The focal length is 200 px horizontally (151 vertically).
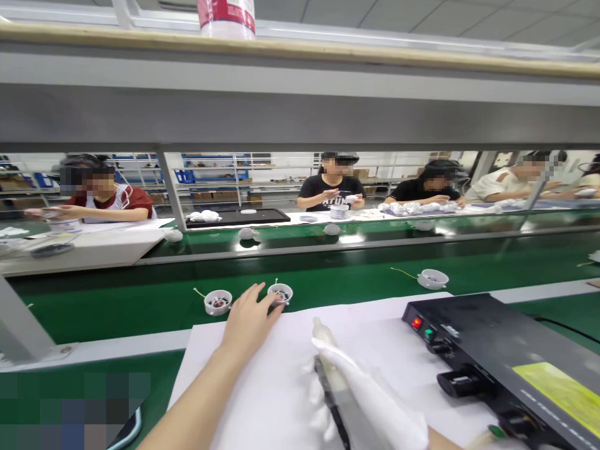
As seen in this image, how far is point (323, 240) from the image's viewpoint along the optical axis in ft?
3.06

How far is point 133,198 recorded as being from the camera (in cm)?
106.8

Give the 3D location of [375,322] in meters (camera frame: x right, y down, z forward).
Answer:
(0.132, 0.228, 0.358)

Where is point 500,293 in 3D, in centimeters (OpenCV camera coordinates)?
(36.2, 16.5, 38.7)

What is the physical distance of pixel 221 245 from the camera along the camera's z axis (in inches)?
38.78

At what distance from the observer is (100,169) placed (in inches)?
38.25

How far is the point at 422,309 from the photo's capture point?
1.072ft

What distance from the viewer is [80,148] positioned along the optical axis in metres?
0.65

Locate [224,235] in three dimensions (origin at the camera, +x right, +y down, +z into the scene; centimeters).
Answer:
(-39.9, 7.2, 100.1)

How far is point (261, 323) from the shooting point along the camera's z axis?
0.31m

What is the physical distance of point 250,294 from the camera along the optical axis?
36.8 centimetres

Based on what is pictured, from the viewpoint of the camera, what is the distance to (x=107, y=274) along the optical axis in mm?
572
